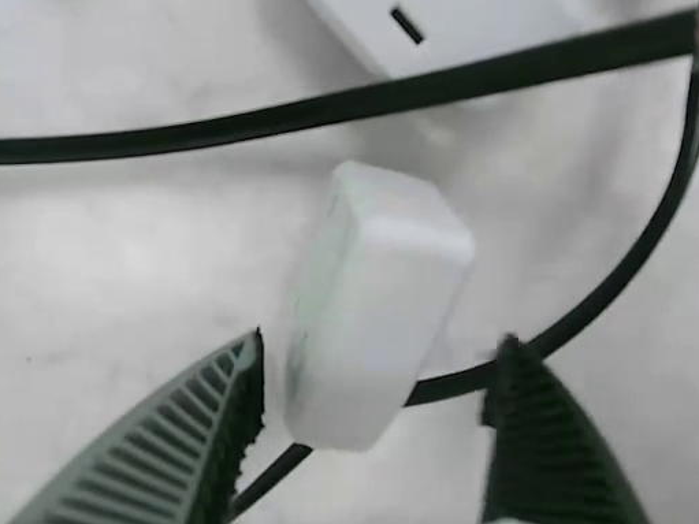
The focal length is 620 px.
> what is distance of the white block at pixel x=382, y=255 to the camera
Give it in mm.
Roughly 89 millimetres.
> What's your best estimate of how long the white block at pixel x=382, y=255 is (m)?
It measures roughly 0.050 metres.
